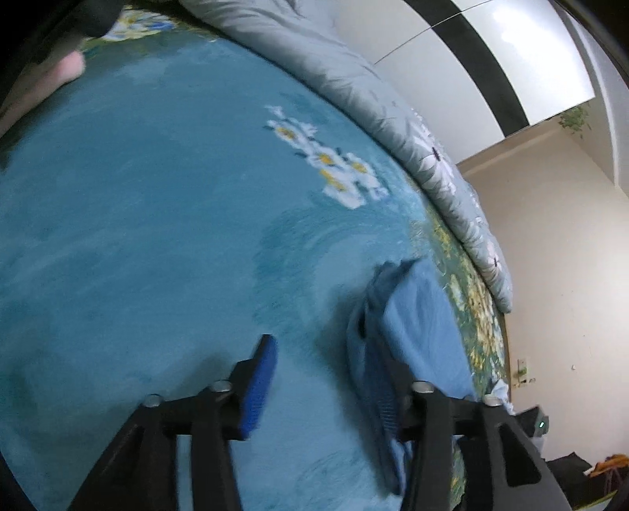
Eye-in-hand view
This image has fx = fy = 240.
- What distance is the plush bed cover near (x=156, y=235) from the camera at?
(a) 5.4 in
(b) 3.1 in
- (a) 5.4 in
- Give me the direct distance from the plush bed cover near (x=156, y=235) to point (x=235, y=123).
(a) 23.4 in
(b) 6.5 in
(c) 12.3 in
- (b) 6.5 in
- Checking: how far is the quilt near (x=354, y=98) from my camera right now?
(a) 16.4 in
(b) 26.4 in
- (a) 16.4 in
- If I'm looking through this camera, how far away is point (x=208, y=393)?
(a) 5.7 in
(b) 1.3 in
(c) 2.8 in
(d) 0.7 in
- (c) 2.8 in
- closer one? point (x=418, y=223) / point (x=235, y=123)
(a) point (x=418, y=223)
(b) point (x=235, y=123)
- (b) point (x=235, y=123)
